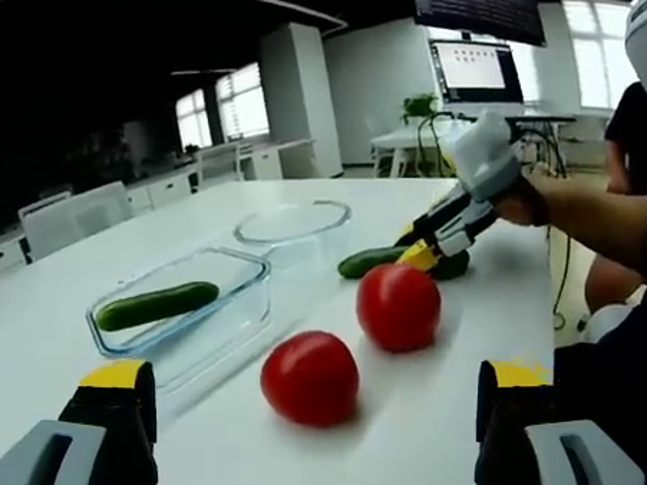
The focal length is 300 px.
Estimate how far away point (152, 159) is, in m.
3.635
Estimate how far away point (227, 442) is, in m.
0.165
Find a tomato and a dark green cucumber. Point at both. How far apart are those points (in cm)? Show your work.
Tomato: at (310, 376), depth ≈ 16.4 cm
Dark green cucumber: at (355, 266), depth ≈ 36.0 cm
Difference in the image plane ≈ 6.2 cm
Depth difference = 36.0 - 16.4 = 19.6 cm
Total distance = sqrt(difference in the image plane^2 + depth difference^2) = sqrt(6.2^2 + 19.6^2) = 20.6 cm
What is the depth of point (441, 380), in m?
0.192
